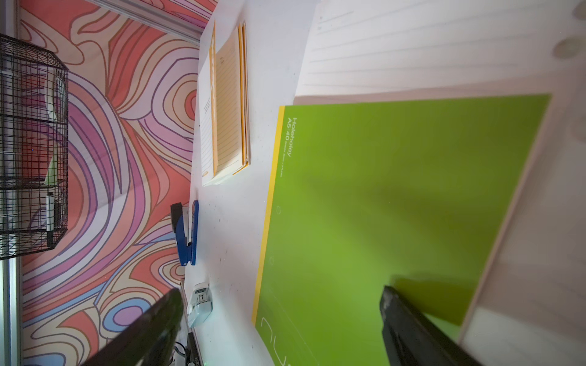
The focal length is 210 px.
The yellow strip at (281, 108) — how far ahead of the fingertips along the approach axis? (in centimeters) 14.7 centimeters
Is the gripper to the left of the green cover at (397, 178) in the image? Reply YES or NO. YES
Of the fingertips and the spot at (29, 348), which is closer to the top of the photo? the fingertips
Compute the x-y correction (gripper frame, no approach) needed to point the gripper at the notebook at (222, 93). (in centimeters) left: 10.4 centimeters and up: 6.1 centimeters
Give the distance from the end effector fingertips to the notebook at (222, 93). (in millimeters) 318 millimeters
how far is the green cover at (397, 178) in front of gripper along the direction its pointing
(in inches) 1.3 inches
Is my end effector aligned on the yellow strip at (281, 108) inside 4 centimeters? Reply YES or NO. NO
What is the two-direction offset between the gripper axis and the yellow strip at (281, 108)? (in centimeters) left: 0.5 centimeters and up: 5.9 centimeters
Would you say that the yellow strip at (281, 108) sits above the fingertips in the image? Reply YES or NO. YES
